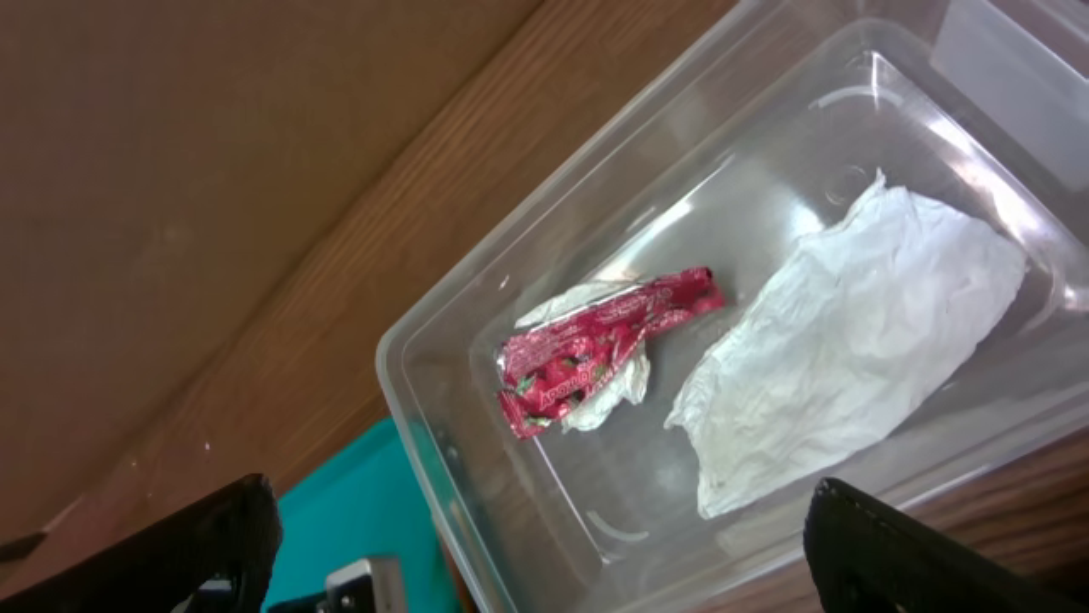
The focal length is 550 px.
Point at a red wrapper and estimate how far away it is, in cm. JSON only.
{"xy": [562, 358], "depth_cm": 31.7}
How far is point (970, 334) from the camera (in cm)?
24.5
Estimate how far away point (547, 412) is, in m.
0.31
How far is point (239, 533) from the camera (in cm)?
8.3
